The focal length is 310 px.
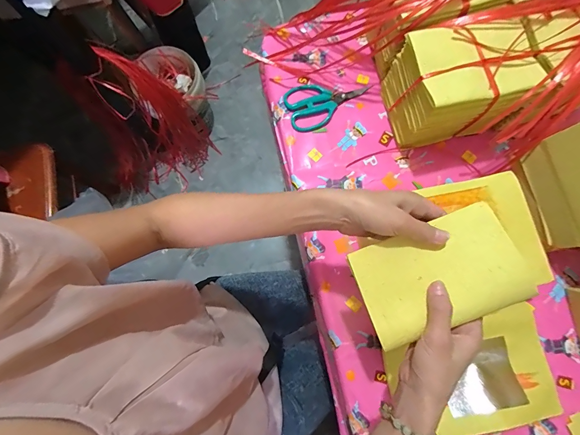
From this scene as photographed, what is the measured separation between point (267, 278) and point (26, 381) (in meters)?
0.494

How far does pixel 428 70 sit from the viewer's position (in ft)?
1.342

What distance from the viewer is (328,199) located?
31.7 cm

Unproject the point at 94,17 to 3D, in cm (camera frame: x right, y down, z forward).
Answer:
(-84.0, -86.1, 133.2)

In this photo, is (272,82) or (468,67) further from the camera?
(272,82)

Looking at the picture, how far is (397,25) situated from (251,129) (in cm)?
96.2

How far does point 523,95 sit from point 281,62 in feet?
1.231

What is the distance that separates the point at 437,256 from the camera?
0.328 metres

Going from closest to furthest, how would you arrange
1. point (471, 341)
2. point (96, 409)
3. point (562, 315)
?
point (96, 409) < point (471, 341) < point (562, 315)

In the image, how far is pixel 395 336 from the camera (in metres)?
0.324

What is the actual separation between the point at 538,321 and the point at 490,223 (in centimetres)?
25.5

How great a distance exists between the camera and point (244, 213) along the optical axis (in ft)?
1.150

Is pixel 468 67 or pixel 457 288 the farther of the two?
pixel 468 67

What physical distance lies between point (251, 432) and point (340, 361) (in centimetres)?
16.0

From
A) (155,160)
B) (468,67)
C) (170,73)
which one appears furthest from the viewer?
(155,160)

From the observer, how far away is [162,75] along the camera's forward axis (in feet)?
3.826

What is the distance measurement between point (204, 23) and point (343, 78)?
1.222m

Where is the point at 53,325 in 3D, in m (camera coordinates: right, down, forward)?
(-0.149, 0.068, 0.195)

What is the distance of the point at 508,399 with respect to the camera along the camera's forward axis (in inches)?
16.42

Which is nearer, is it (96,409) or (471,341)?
(96,409)

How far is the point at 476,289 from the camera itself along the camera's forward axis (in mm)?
316

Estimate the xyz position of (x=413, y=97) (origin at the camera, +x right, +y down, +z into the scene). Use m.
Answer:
(0.176, -0.171, 0.442)

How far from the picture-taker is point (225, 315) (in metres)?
0.501
